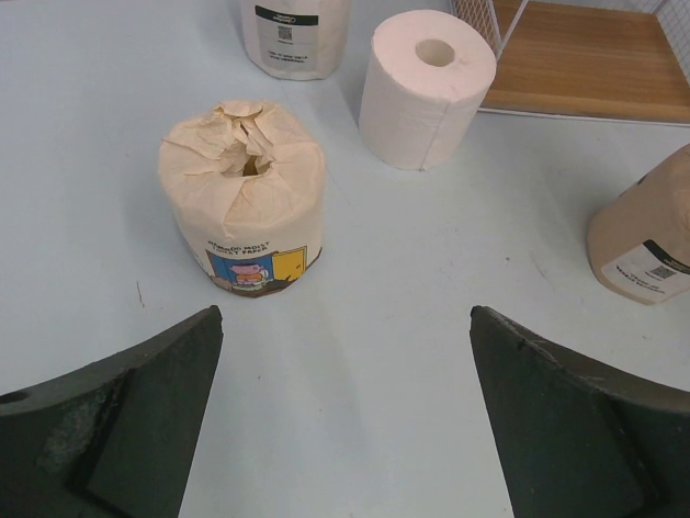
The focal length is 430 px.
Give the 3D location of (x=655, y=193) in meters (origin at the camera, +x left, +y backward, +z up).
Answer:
(-0.255, -0.346, 0.054)

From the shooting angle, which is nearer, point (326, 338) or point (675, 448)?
point (675, 448)

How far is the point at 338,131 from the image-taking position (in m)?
0.453

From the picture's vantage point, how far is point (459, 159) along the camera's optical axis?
1.501ft

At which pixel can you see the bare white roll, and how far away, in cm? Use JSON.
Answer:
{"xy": [425, 90], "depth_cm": 35.6}

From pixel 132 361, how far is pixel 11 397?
24 mm

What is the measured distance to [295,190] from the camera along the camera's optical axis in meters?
0.284

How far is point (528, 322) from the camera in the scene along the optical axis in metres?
0.389

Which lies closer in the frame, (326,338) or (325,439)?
(325,439)

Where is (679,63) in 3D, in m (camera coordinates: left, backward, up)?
(-0.435, -0.550, 0.254)

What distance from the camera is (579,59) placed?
53.1 centimetres

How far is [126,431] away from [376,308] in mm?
300

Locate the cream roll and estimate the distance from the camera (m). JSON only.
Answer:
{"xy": [245, 200], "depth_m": 0.277}

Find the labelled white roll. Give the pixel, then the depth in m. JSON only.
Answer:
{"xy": [293, 35], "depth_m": 0.422}

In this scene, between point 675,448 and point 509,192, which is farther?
point 509,192

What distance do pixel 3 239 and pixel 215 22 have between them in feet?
1.063

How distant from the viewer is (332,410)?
0.338m

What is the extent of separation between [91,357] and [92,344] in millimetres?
11

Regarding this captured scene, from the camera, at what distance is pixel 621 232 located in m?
0.382

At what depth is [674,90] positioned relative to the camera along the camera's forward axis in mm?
528
